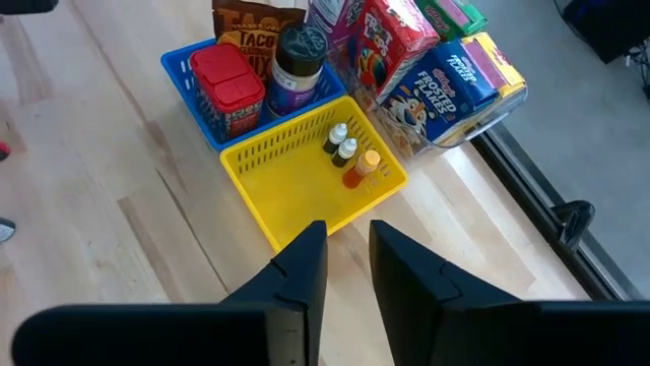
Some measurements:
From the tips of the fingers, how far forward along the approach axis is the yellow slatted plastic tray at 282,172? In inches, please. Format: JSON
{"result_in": 9.6}

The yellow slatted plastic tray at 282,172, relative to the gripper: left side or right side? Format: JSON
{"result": "left"}

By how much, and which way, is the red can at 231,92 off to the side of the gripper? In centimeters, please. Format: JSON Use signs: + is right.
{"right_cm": -9.1}

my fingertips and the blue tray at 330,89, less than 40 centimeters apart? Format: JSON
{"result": true}

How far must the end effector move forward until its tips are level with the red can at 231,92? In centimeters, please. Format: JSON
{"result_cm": 19.7}

